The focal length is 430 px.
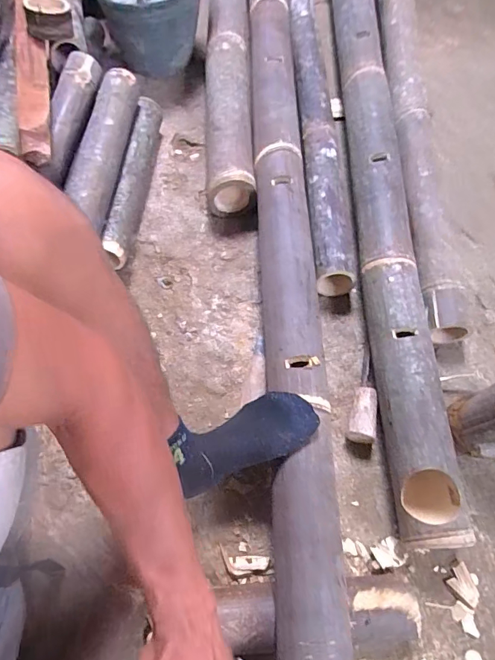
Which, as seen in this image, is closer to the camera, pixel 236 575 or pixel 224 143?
pixel 236 575

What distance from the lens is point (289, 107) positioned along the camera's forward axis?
0.836m

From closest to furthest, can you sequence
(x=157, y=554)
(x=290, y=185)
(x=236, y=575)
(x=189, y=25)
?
(x=157, y=554)
(x=236, y=575)
(x=290, y=185)
(x=189, y=25)

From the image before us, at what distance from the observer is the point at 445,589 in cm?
55.8

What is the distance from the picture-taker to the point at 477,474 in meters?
0.632

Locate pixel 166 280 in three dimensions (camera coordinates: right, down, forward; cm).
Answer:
(-15.1, -8.7, 80.7)

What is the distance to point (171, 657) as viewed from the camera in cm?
32.3

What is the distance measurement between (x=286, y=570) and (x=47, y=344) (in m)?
0.378

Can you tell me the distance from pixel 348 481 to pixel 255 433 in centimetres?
19.7

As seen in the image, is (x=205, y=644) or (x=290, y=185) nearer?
(x=205, y=644)

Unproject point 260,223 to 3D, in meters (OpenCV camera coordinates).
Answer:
(0.021, -0.173, 0.755)

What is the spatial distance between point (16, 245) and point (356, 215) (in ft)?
2.122

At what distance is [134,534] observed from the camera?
12.64 inches

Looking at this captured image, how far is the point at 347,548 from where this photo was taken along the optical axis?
579 millimetres

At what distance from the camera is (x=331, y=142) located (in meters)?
0.862

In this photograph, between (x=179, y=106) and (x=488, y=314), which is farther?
(x=179, y=106)

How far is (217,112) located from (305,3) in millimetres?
418

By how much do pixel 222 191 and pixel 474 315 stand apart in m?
0.496

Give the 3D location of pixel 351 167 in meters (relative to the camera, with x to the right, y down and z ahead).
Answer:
(0.191, -0.294, 0.854)

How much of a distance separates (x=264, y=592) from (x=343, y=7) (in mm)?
1177

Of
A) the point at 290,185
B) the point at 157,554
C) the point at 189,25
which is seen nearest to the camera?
the point at 157,554

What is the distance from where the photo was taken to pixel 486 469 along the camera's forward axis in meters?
0.638

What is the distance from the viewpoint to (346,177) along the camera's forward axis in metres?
0.844
